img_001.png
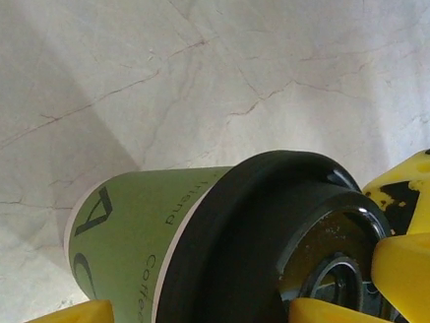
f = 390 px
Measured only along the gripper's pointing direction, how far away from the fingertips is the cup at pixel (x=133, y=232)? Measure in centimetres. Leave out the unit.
3.7
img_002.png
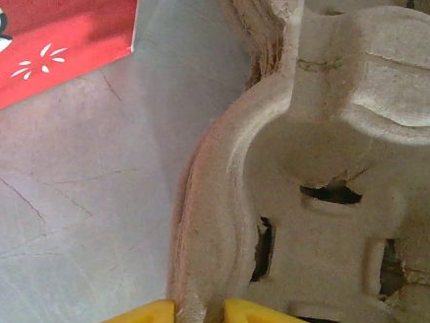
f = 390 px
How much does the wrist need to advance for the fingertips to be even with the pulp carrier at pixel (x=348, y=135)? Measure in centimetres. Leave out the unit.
3.5
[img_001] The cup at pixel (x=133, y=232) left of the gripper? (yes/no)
yes
